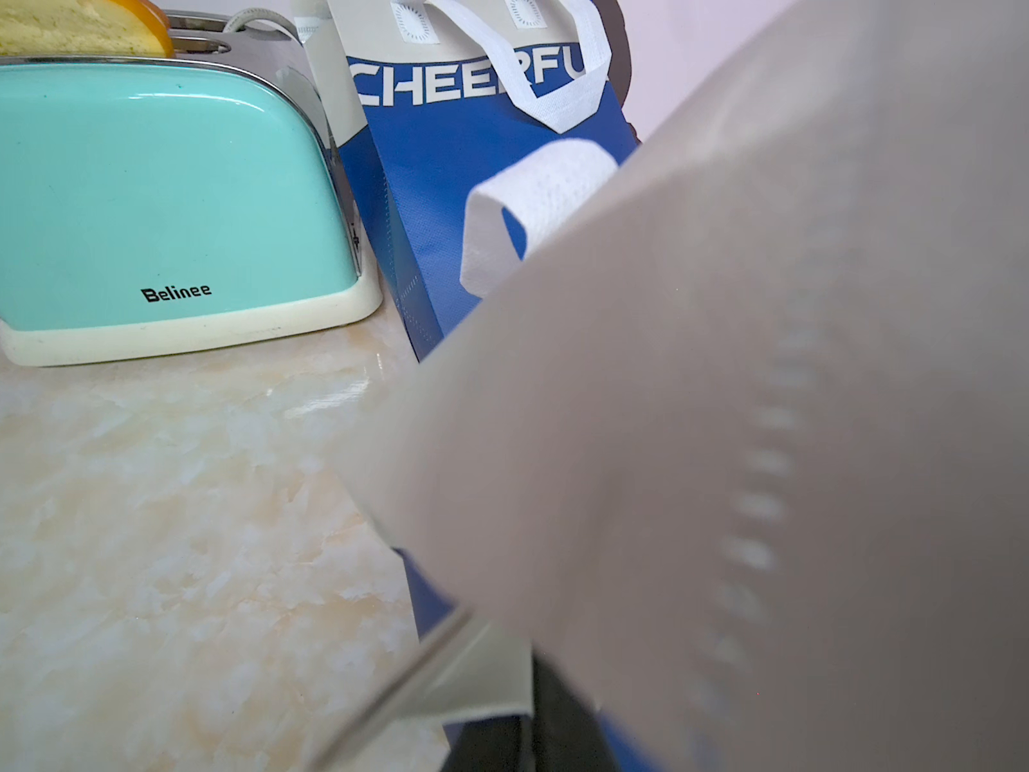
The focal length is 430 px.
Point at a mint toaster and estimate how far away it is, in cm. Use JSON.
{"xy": [130, 197], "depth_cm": 27.5}
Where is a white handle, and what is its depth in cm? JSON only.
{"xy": [568, 105], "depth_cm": 28.7}
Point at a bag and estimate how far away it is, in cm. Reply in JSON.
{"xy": [478, 78], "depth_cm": 27.5}
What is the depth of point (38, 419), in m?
0.308
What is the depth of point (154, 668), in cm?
21.9
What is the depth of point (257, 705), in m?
0.211
